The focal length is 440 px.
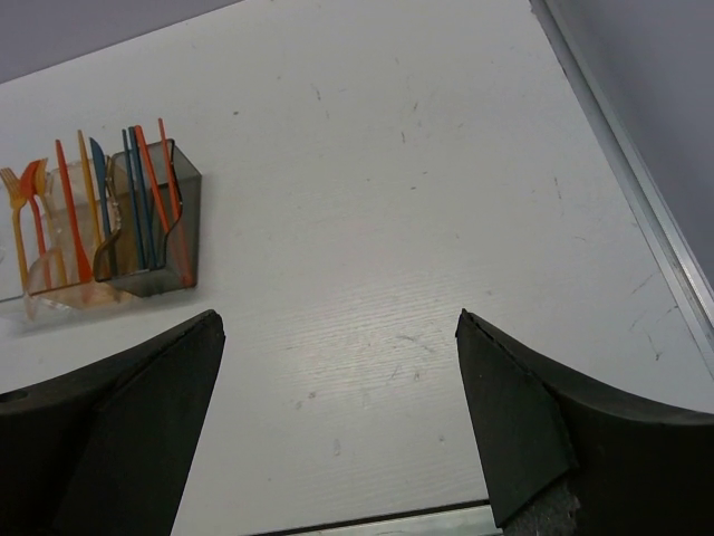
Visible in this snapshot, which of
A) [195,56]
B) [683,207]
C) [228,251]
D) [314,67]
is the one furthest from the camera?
[195,56]

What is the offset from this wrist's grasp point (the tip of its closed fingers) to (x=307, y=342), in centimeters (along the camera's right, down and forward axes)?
(-4.2, 4.8, 27.4)

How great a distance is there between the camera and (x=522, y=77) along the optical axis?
478mm

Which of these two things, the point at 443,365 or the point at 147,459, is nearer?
the point at 147,459

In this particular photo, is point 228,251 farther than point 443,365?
Yes

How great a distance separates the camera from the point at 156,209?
19.63 inches

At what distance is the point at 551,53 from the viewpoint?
0.481 m

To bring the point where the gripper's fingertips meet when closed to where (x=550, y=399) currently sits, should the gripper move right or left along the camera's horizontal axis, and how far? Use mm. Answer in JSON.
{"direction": "right", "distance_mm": 42}

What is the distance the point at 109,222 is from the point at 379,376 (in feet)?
1.149

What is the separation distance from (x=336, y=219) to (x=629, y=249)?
0.279m

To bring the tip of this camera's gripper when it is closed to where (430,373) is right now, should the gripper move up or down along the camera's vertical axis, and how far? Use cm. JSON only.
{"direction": "down", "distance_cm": 7.0}

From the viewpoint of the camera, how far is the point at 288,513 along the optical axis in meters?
0.371

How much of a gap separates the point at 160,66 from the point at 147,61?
27mm

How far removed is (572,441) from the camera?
71mm

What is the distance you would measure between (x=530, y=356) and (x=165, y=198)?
502 millimetres

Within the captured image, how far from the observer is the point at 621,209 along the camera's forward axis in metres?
0.400

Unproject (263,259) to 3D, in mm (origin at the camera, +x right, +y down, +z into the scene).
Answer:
(-100, -16, 468)

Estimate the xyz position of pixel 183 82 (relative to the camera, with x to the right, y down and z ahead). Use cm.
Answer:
(-24.2, -26.9, 60.4)

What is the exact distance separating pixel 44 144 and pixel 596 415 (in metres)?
0.771

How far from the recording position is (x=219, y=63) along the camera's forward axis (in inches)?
23.68

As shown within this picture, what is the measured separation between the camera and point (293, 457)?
0.387 meters

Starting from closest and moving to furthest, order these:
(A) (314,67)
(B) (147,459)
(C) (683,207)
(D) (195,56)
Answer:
(B) (147,459), (C) (683,207), (A) (314,67), (D) (195,56)

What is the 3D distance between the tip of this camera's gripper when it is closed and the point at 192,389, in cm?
5.1

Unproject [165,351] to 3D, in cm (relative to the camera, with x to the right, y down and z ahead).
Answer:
(-4.6, 1.8, 10.5)

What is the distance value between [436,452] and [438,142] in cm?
31.2

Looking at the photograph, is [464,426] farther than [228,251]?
No

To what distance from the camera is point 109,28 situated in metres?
0.651
